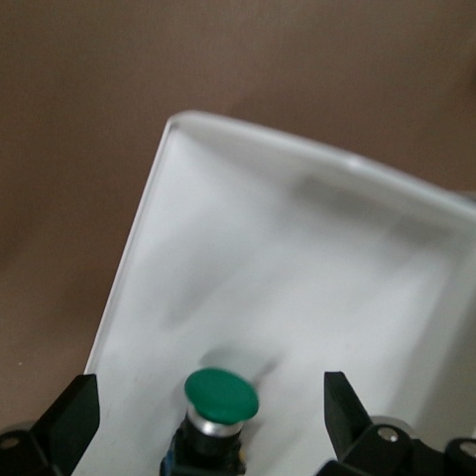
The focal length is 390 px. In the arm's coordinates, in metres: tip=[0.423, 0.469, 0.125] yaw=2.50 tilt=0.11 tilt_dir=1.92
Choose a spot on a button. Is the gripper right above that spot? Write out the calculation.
Button: at (222, 395)
Where the gripper would land: (207, 331)
Error right in the picture ≈ 0.006 m
Error up in the picture ≈ -0.024 m
Picture right, in the arm's axes = (cos(yaw), sin(yaw)) = (cos(2.50), sin(2.50)) = (-0.801, 0.598)
Picture up, in the arm's axes = (-sin(yaw), cos(yaw)) = (-0.598, -0.801)
Move = error right * picture right + error up * picture up = 0.006 * (-0.801, 0.598) + (-0.024) * (-0.598, -0.801) = (0.010, 0.023) m
Goal = tip + move = (0.423, 0.469) + (0.010, 0.023) = (0.433, 0.492) m
Length of the move = sqrt(0.010^2 + 0.023^2) = 0.025 m
Lined up (within 0.02 m)? 0.025 >= 0.02, so no
